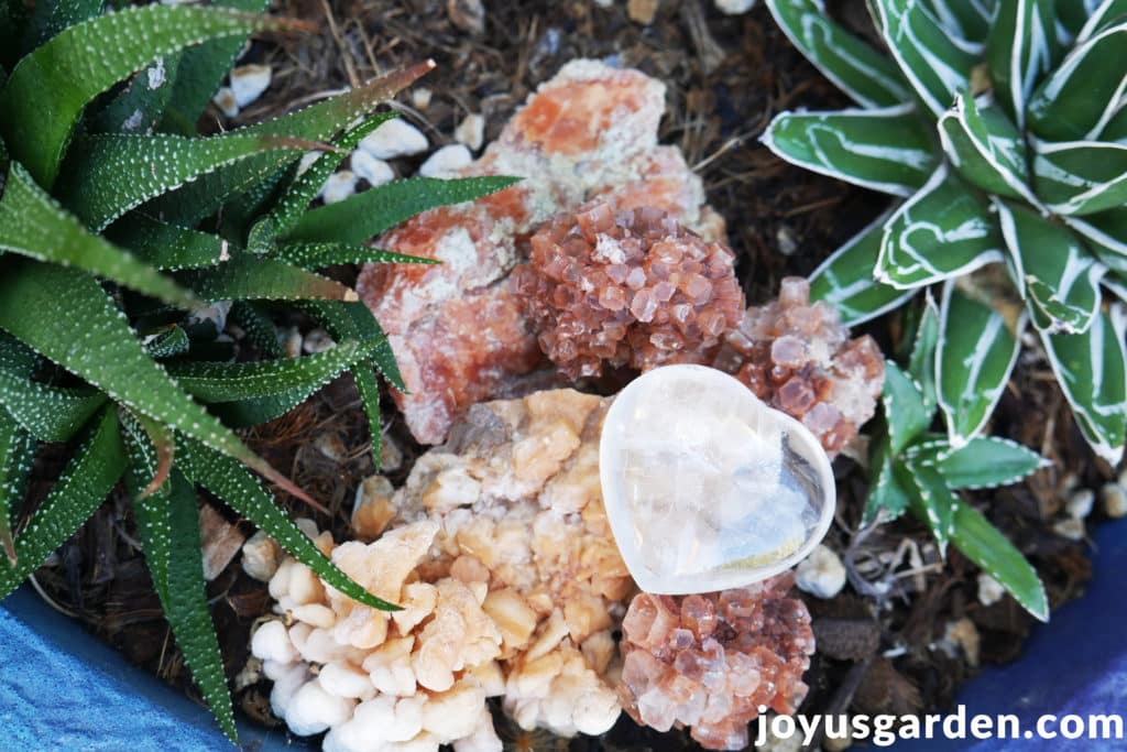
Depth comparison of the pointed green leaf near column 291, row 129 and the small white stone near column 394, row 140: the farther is the small white stone.
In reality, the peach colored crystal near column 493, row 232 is 2.7 inches wide.
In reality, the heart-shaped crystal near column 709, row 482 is 2.3 inches wide.
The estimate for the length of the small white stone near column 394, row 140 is 0.7 inches.
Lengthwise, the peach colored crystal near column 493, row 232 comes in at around 4.2 inches.
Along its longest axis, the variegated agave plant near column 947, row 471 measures 3.2 inches.
